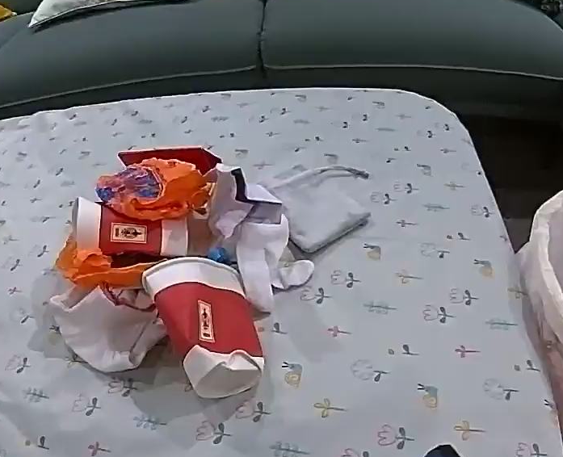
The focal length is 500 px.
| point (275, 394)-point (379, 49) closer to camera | Point (275, 394). |
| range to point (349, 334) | 36.0 centimetres. |
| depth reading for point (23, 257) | 44.3 centimetres. |
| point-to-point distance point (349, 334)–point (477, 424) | 11.6 centimetres. |
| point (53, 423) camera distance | 31.1 centimetres. |
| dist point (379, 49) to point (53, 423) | 91.3 centimetres. |
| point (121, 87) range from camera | 102.2 centimetres. |
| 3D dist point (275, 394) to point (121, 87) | 88.4 centimetres. |
